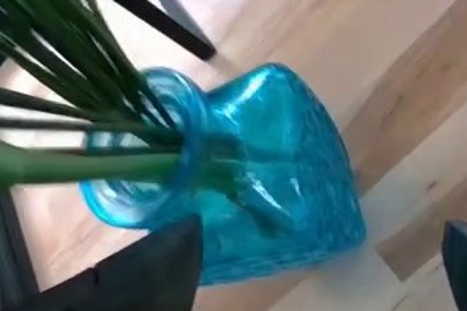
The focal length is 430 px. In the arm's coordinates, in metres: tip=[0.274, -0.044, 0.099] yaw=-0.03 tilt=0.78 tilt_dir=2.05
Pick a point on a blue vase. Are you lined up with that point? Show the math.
Blue vase: at (289, 222)
Spot straight below the gripper: (407, 268)
Error right in the picture ≈ -0.023 m
Error up in the picture ≈ 0.011 m
Picture right, in the arm's axes = (cos(yaw), sin(yaw)) = (cos(-0.03), sin(-0.03)) = (1.000, -0.030)
Picture up, in the arm's axes = (-sin(yaw), cos(yaw)) = (0.030, 1.000)
Move = error right × picture right + error up × picture up = -0.023 × (1.000, -0.030) + 0.011 × (0.030, 1.000) = (-0.023, 0.012) m
Goal = tip + move = (0.274, -0.044) + (-0.023, 0.012) = (0.251, -0.032) m
Distance to move = √((-0.023)² + 0.012²) = 0.026 m
Lined up (within 0.02 m)? 0.026 ≥ 0.02, so no
